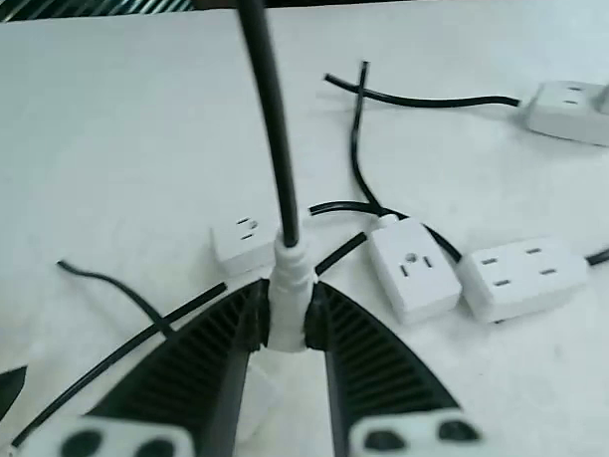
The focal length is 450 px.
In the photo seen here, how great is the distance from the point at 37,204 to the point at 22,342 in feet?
0.387

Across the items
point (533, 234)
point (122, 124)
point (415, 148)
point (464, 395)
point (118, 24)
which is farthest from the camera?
point (118, 24)

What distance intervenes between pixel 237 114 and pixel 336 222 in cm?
14.1

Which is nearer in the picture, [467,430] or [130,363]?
[467,430]

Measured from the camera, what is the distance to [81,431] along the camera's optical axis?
7.4 cm

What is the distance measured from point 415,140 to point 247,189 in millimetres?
118

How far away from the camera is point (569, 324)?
0.212 m

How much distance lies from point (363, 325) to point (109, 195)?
0.891ft

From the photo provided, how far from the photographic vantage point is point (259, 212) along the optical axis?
275 mm

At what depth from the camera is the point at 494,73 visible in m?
0.322

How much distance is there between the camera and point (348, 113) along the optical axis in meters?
0.330

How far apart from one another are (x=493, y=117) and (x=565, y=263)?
0.126 m

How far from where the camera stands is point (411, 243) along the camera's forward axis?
0.233 metres

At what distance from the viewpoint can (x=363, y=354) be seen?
103mm

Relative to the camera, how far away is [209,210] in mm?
301

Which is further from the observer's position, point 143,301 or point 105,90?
point 105,90

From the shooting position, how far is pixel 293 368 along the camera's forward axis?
0.738 ft

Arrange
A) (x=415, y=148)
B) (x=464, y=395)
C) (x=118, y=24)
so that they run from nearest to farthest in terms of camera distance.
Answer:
(x=464, y=395)
(x=415, y=148)
(x=118, y=24)

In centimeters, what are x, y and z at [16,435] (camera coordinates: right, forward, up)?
(-15.0, 23.4, -10.8)

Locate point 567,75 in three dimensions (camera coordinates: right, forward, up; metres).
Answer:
(0.180, 0.307, 0.105)

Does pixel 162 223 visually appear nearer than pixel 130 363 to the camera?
No

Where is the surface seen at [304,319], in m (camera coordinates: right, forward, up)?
(0.000, 0.134, -0.027)

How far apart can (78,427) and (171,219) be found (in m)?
0.237
